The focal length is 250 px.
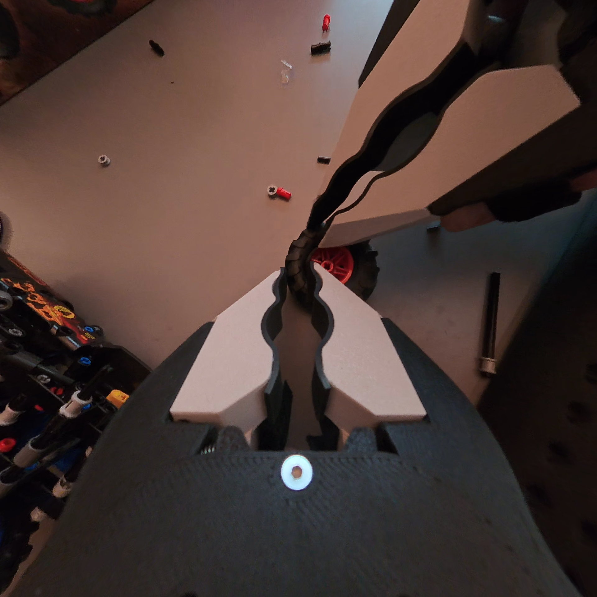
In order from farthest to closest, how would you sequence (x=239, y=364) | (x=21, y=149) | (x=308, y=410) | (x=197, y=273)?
(x=21, y=149)
(x=197, y=273)
(x=308, y=410)
(x=239, y=364)

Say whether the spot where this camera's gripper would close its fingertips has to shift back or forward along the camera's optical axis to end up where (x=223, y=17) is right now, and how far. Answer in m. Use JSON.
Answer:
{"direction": "forward", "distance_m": 0.076}

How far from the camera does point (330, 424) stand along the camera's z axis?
147 millimetres

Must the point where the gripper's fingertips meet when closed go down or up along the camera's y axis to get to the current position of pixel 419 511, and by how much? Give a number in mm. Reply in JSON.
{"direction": "down", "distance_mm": 53}

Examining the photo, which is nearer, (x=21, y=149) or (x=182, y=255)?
(x=182, y=255)

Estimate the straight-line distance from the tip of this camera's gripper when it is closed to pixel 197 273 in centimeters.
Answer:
7.6

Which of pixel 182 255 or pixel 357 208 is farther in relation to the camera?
pixel 182 255

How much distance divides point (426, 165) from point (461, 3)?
45 millimetres

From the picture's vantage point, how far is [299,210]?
18.0 centimetres

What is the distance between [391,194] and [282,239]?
9.0cm

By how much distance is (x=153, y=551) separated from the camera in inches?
1.57

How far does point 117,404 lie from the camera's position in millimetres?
138

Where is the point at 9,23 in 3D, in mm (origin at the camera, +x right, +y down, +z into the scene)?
(-233, -222, 202)

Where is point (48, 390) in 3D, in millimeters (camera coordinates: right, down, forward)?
(-113, 42, 113)

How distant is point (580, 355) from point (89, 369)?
0.849ft

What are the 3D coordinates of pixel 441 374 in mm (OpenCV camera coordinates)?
(42, 22, 74)

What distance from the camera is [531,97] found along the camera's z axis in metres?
0.068

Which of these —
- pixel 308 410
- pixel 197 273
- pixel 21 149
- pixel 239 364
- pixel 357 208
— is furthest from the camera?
pixel 21 149

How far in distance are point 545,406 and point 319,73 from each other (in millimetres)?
270

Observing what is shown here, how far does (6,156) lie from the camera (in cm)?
21.9

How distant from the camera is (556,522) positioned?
111 millimetres

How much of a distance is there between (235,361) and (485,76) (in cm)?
11.4

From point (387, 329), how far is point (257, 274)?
0.106 metres

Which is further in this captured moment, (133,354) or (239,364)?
(133,354)

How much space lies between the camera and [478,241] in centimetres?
16.1

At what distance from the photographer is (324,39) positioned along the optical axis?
8.30 inches

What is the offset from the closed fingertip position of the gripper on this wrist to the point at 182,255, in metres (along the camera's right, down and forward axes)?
(-0.084, -0.016, 0.030)
